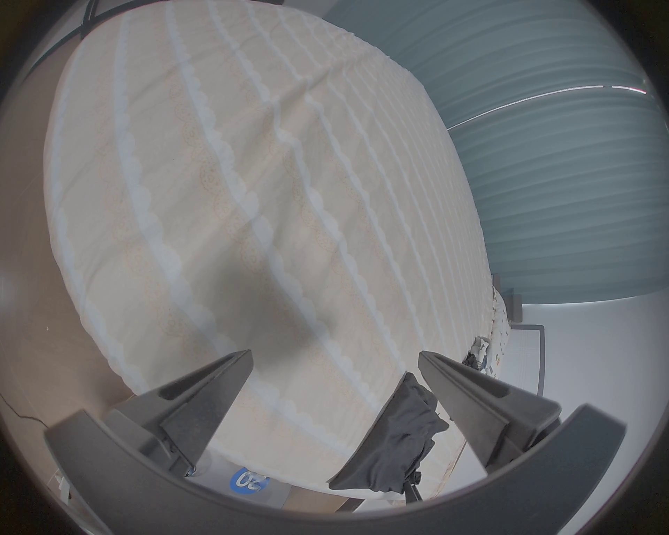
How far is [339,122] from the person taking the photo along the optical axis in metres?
0.218

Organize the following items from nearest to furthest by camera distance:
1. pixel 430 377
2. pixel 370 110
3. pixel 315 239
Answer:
pixel 430 377 < pixel 315 239 < pixel 370 110

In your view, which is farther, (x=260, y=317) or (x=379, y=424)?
(x=379, y=424)

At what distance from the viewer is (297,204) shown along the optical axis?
0.169 m

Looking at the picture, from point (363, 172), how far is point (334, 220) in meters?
0.102

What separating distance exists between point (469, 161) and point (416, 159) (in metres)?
1.185

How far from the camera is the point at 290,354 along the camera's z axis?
0.500ft

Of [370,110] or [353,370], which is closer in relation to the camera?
[353,370]

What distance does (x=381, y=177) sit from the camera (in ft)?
0.869

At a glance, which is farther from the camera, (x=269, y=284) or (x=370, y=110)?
(x=370, y=110)

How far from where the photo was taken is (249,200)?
139 mm

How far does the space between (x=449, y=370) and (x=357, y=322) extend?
0.490 ft

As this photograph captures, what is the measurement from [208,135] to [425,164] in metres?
0.485

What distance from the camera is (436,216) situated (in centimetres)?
40.1

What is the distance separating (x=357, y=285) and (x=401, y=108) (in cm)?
52.4

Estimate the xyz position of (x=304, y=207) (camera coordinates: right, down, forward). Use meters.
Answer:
(-0.029, -0.061, 0.175)

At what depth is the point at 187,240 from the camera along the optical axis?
0.356 ft

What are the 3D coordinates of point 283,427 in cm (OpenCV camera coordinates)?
(-4.8, 15.6, 13.7)

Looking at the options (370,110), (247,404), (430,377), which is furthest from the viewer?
(370,110)

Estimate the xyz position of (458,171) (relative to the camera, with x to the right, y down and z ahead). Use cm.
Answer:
(62.0, -47.8, 72.3)

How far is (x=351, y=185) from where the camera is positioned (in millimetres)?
220

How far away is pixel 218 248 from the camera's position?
122mm

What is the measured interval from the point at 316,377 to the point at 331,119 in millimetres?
321
